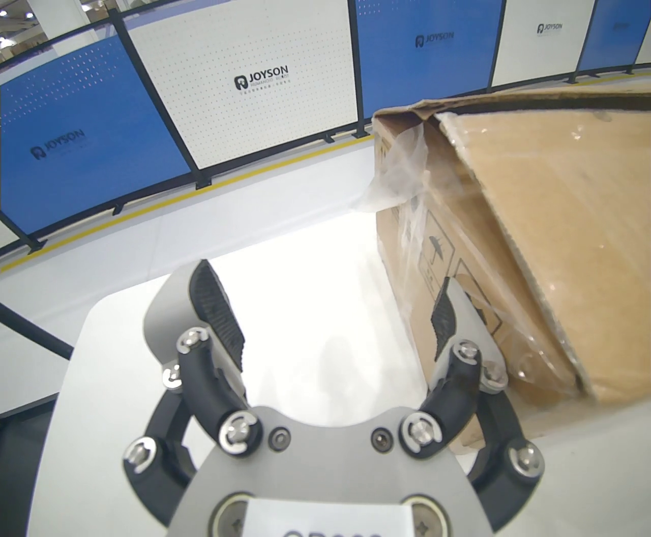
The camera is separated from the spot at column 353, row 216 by 38.4cm.
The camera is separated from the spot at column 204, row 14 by 139.7cm.
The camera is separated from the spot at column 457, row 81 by 227.6cm.
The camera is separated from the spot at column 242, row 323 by 28.5cm.
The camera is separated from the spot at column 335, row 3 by 159.0cm.
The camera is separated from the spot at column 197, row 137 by 184.2cm.
